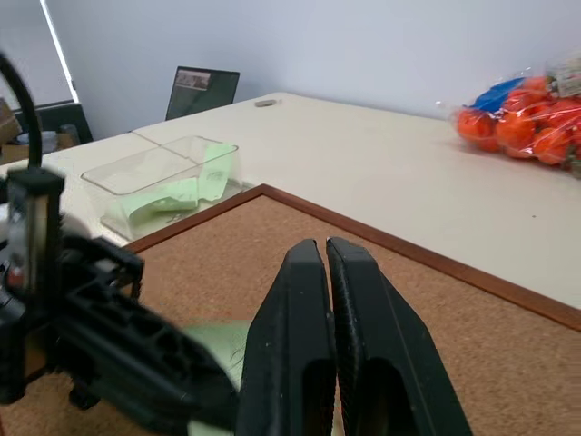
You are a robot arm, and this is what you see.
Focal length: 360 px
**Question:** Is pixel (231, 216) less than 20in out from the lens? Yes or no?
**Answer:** Yes

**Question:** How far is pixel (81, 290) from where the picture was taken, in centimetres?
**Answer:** 12.6cm

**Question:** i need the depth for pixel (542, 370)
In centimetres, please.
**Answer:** 18.5cm

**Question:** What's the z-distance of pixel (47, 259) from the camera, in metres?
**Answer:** 0.115m

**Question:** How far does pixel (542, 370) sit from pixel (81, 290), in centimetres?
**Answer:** 22.1cm

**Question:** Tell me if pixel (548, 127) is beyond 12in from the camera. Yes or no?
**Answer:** Yes

